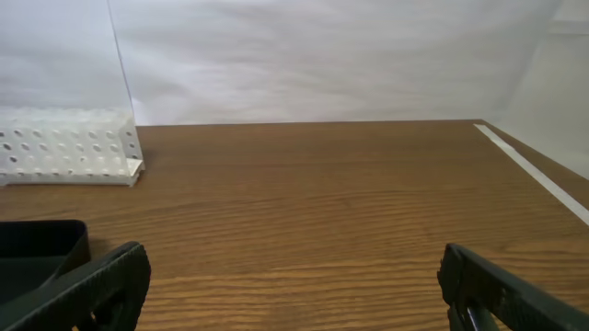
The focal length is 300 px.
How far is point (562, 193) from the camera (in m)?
0.456
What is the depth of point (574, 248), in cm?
35.4
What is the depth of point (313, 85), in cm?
60.7
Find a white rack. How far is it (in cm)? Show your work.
Pixel: (66, 146)
Endpoints: (72, 108), (72, 183)
Size in the image = 183 - 108 = 75 px
Physical size ≈ 10.5 cm
Depth = focal length * physical size / size in the image = 300 * 10.5 / 75 = 42.0 cm
